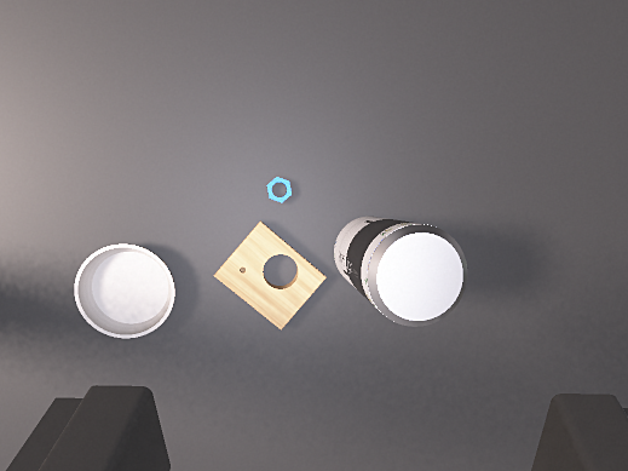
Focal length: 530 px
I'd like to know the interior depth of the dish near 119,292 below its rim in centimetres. 1.5 cm
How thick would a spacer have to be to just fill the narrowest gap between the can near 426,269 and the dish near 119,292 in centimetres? 11.3 cm
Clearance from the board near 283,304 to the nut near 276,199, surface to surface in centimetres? 1.7 cm
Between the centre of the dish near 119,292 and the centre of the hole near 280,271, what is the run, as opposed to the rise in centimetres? 10.5 cm
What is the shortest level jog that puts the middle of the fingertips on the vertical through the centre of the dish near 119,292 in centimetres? 10.9 cm
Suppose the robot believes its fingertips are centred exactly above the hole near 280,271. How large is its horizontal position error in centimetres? 1.1 cm
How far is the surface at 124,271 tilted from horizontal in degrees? 0°
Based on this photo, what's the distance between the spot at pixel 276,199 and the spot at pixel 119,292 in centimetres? 12.8 cm
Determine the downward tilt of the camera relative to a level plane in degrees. 83°
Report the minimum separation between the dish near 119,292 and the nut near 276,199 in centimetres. 8.4 cm
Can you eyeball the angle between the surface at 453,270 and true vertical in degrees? 90°
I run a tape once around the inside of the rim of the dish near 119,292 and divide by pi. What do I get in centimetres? 6.0 cm
